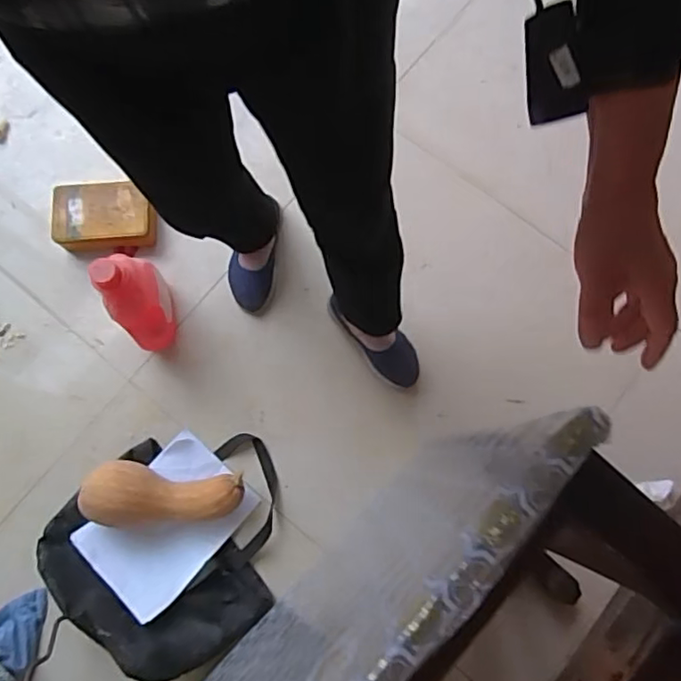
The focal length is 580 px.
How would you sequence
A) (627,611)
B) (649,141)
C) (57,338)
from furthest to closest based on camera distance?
1. (57,338)
2. (627,611)
3. (649,141)

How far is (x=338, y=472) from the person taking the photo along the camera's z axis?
1.142m

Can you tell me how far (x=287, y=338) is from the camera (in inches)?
47.51

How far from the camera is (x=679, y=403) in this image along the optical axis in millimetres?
1185

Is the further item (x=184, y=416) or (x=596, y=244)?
(x=184, y=416)

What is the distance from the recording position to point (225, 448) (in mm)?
1157

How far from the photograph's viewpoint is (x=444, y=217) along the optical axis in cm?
125.9

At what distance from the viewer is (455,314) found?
124.5cm

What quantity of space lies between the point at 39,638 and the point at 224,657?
0.356 metres

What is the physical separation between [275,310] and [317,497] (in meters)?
0.388

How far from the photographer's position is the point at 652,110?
372 mm

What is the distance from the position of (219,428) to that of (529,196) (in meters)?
0.812

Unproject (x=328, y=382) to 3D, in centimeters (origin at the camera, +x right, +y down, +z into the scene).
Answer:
(-2.5, 8.7, 119.2)

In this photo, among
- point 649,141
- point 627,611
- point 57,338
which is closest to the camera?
point 649,141

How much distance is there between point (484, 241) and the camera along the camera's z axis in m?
1.260

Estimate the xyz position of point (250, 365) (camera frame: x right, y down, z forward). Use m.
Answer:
(-0.186, 0.051, 1.194)

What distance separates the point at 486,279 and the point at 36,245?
100.1cm

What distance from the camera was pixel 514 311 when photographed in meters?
1.234

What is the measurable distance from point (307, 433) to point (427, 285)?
0.405m

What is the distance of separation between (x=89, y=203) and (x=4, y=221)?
0.923 ft

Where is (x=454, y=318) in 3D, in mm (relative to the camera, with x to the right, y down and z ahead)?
(244, -47, 1243)

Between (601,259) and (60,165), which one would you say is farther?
(60,165)

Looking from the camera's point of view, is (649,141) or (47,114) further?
(47,114)
